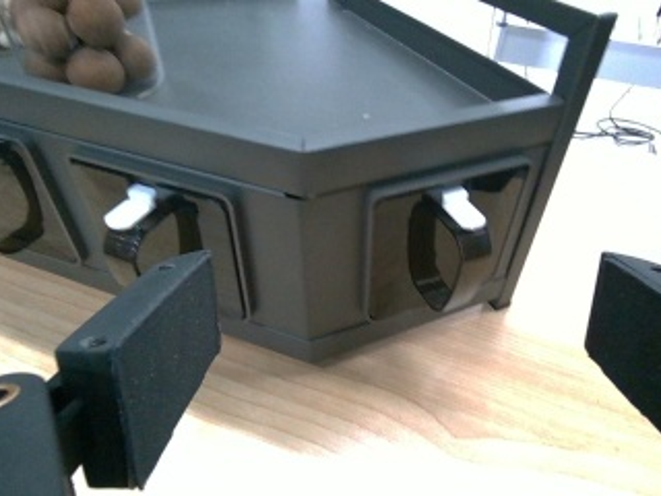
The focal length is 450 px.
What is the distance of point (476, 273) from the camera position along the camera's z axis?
0.593ft

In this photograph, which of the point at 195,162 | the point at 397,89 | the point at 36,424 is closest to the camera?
the point at 36,424

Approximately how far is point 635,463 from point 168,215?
0.229 m

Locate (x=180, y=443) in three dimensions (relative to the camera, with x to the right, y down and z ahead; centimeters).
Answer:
(-6.6, 8.7, 20.5)

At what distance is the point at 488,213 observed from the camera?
0.198 meters

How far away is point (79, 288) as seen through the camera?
277 mm

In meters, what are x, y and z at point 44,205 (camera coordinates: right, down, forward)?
(-0.138, -0.021, 0.228)

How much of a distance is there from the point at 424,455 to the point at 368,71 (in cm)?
19.7

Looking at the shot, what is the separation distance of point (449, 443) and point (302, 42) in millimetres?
242

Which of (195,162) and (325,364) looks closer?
(195,162)

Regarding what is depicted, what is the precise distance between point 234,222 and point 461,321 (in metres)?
0.148

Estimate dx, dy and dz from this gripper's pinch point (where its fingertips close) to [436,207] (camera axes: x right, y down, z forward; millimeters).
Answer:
(26, -23, 66)

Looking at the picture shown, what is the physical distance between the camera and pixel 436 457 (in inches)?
7.75

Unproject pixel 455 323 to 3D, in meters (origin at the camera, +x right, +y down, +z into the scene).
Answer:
(0.072, 0.043, 0.253)

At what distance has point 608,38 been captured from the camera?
16.1 cm

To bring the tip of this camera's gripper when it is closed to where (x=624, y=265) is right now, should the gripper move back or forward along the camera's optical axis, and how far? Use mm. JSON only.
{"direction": "back", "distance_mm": 28}

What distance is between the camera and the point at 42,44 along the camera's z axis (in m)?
0.191

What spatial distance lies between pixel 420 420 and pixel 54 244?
209mm

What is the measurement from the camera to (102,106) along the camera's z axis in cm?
17.0

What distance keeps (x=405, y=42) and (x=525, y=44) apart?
5.391 feet

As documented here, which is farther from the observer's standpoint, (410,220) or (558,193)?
(558,193)

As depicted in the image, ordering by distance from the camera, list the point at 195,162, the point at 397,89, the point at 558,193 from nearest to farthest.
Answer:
the point at 195,162 → the point at 397,89 → the point at 558,193

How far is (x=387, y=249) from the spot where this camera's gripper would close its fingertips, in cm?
7.7

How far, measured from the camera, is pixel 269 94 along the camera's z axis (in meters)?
0.221

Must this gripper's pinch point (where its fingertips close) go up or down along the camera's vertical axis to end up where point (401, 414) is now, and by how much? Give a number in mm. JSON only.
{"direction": "down", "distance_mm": 73}

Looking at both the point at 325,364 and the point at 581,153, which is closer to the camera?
the point at 325,364

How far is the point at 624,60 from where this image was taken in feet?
4.783
